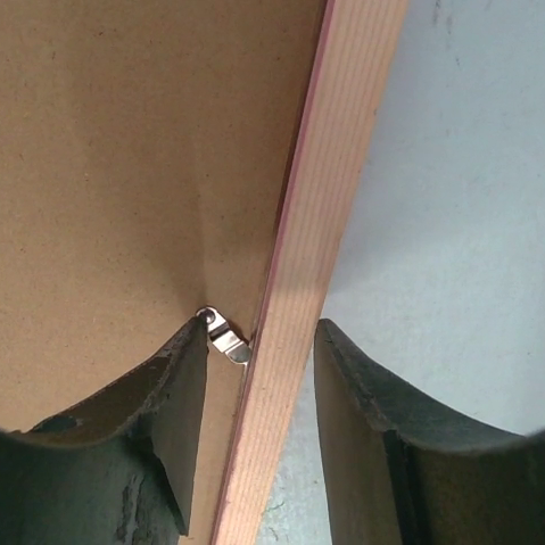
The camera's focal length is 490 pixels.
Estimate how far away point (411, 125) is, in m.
0.13
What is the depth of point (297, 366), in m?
0.16
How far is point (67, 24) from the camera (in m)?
0.11
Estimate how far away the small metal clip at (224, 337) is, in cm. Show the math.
Actual size ≈ 2.4 cm
Edges: (199, 309), (247, 363)
Apparent size = √((247 − 199)² + (363 − 309)²) = 72 px
Distance from the camera = focal length × actual size ÷ apparent size = 490 × 2.4 ÷ 72 = 16.3 cm
